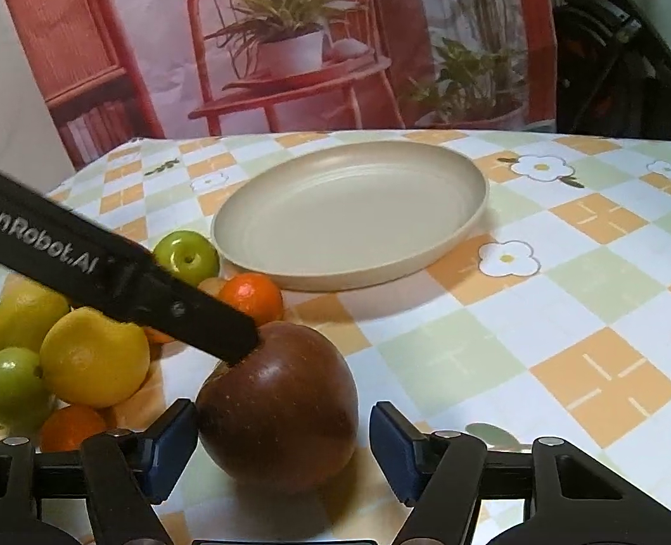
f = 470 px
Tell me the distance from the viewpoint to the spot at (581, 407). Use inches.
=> 7.1 in
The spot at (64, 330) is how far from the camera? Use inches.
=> 8.3 in
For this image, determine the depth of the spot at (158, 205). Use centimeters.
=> 45.6 cm
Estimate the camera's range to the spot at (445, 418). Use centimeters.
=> 19.5 cm
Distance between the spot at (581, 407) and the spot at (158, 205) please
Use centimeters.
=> 41.8 cm
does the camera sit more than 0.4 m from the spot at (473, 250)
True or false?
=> false
